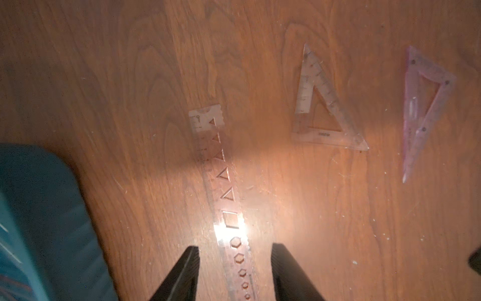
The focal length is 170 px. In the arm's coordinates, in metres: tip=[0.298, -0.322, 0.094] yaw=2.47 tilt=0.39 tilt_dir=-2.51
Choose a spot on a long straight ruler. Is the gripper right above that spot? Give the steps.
Long straight ruler: pixel (223, 198)
Where the gripper would land: (229, 196)
Offset right in the picture ≈ -0.006 m
Offset up in the picture ≈ -0.001 m
Picture right, in the arm's axes = (cos(yaw), sin(yaw)) = (cos(2.47), sin(2.47)) = (-0.783, 0.622)
Picture up, in the arm's axes = (-sin(yaw), cos(yaw)) = (-0.622, -0.783)
Move = offset right × picture right + offset up × picture up = -0.006 × (-0.783, 0.622) + (-0.001) × (-0.622, -0.783) = (0.005, -0.003) m
Goal = tip + move = (0.298, -0.322) + (0.005, -0.003) = (0.303, -0.325) m
Distance to move = √(0.005² + (-0.003)²) = 0.006 m
Lined up (within 0.02 m)? 0.006 < 0.02, so yes
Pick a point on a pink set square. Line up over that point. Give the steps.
Pink set square: pixel (411, 104)
Where the gripper would land: (229, 196)
Offset right in the picture ≈ 0.194 m
Offset up in the picture ≈ 0.087 m
Picture right, in the arm's axes = (cos(yaw), sin(yaw)) = (cos(2.47), sin(2.47)) = (-0.783, 0.622)
Picture up, in the arm's axes = (-sin(yaw), cos(yaw)) = (-0.622, -0.783)
Move = offset right × picture right + offset up × picture up = 0.194 × (-0.783, 0.622) + 0.087 × (-0.622, -0.783) = (-0.206, 0.053) m
Goal = tip + move = (0.298, -0.322) + (-0.206, 0.053) = (0.092, -0.269) m
Distance to move = √((-0.206)² + 0.053²) = 0.213 m
Lined up already (within 0.02 m)? 0.213 ≥ 0.02, so no
